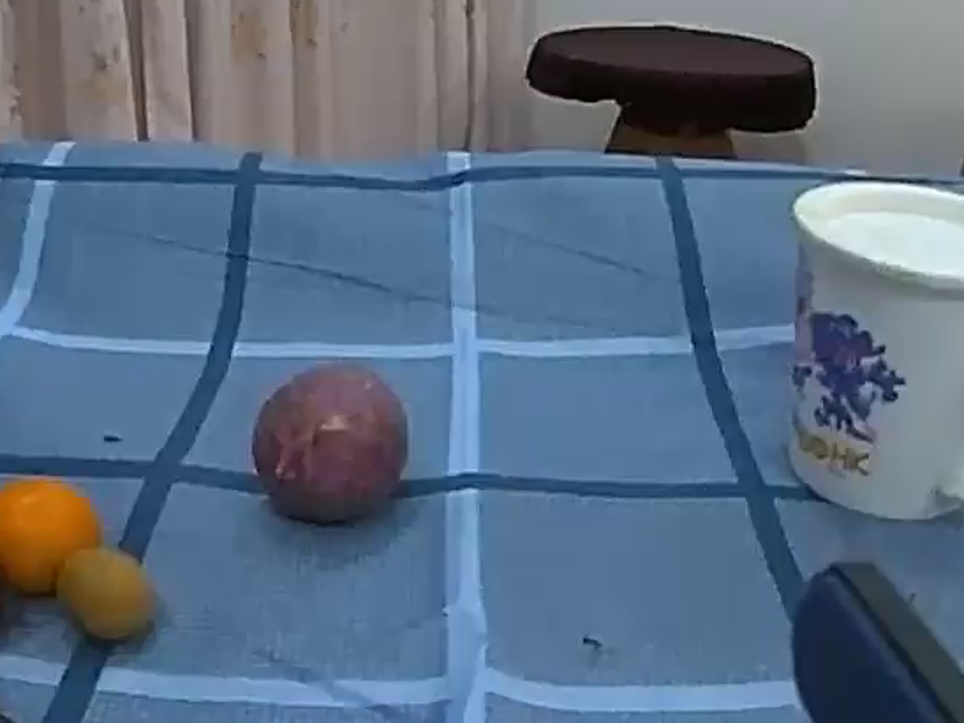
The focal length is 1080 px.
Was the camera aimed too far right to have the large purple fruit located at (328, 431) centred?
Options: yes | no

yes

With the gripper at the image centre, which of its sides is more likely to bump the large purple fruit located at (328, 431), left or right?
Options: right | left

left

